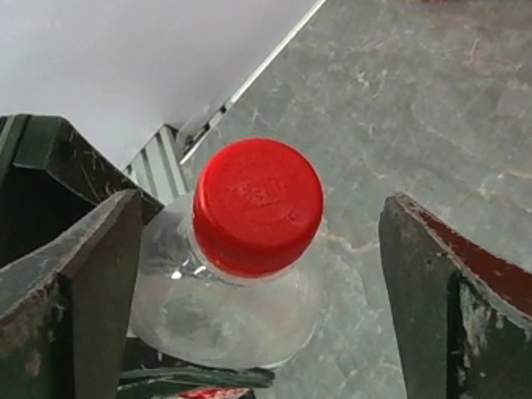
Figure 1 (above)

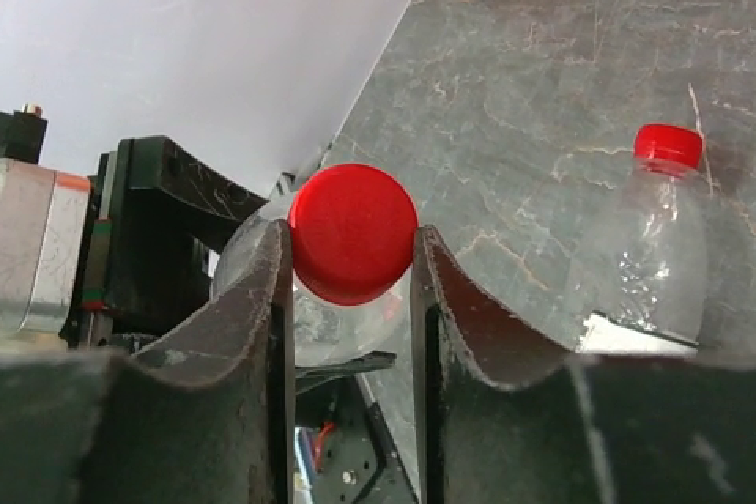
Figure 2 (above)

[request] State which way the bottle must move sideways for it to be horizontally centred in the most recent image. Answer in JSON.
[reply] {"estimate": "left"}
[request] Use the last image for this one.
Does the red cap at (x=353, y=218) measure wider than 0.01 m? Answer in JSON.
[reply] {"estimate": true}
